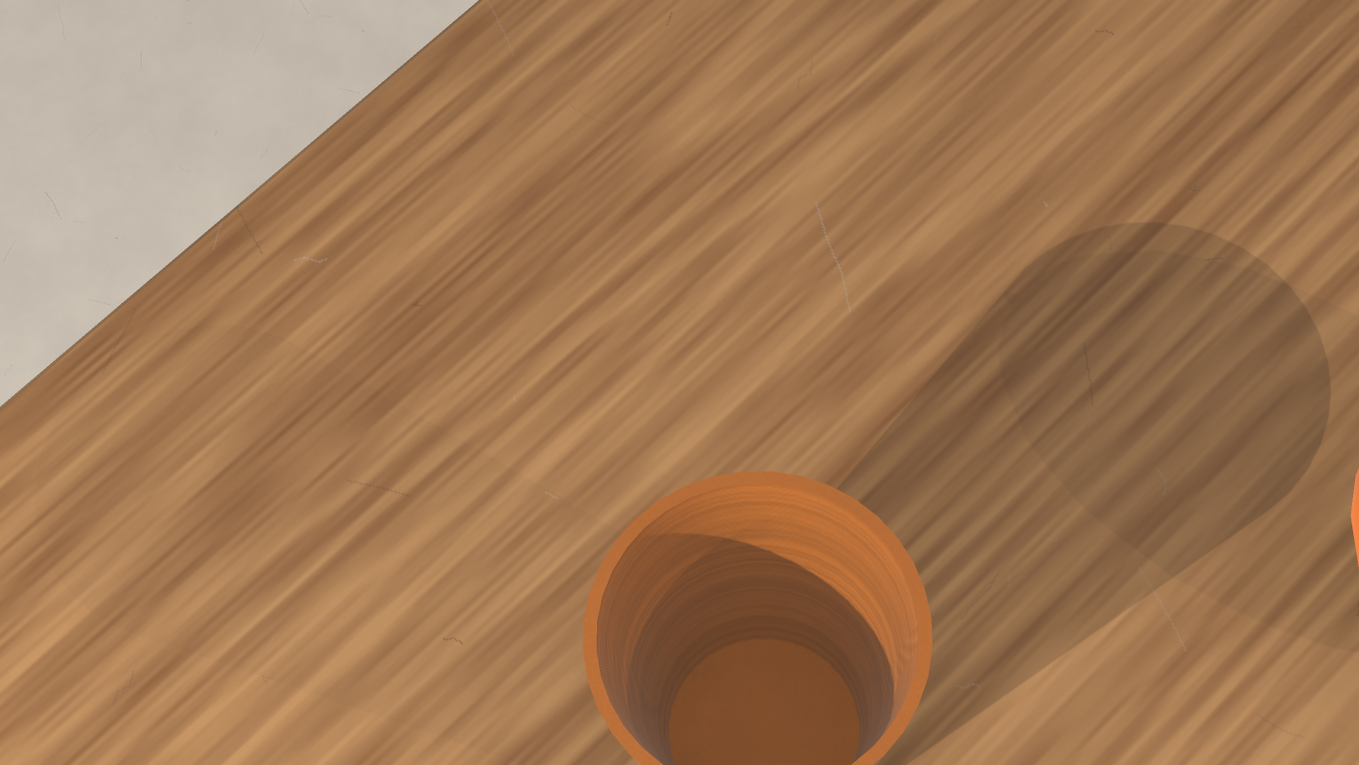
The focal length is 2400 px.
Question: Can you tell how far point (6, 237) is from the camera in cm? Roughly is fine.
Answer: roughly 139cm

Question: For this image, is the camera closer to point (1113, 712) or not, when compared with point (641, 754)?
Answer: no

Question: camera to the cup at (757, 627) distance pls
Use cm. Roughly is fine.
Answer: roughly 60cm

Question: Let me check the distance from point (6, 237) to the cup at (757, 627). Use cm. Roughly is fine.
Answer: roughly 90cm

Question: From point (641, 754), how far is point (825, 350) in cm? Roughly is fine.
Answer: roughly 16cm

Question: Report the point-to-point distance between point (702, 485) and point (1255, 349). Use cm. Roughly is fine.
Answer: roughly 18cm

